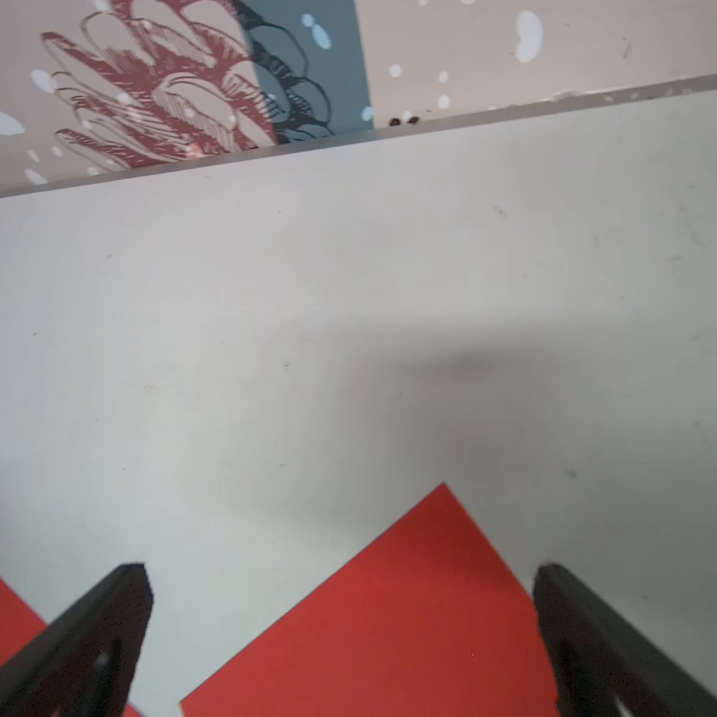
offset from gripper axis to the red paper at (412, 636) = right: 0.030 m and down: 0.080 m
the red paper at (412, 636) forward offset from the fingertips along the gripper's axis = 0.036 m
